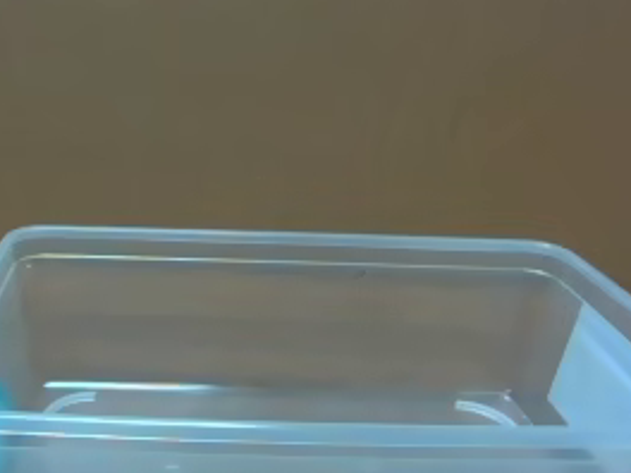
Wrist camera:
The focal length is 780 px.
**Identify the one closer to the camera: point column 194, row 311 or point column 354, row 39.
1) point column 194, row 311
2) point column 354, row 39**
1)

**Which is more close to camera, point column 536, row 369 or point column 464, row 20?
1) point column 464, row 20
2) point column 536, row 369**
2)

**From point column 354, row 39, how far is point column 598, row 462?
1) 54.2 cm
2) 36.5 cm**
2)

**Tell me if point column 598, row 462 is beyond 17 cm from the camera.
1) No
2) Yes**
2)

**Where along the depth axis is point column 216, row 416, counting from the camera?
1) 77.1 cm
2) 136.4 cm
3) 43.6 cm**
3)

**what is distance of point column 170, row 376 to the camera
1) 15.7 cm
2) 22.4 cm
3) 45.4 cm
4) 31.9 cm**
3)

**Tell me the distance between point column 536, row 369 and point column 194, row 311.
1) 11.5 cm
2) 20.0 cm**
2)

